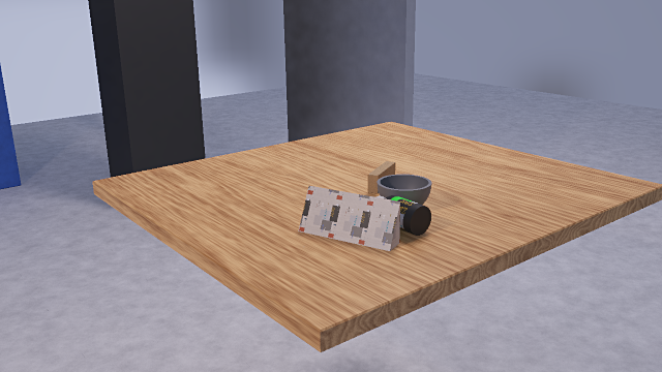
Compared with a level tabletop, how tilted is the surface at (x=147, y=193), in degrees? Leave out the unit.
0
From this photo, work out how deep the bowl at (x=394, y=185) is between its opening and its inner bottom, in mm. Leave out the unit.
40
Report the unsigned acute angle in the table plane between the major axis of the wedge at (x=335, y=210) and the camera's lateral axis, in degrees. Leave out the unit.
31
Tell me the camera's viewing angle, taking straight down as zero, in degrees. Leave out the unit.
72
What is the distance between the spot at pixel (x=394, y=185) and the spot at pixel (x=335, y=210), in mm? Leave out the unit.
179
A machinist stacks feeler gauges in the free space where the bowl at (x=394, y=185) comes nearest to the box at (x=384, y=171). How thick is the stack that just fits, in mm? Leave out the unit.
42
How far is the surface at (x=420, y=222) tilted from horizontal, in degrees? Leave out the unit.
90
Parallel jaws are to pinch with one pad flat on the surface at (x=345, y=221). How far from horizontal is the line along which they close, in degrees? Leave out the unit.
27
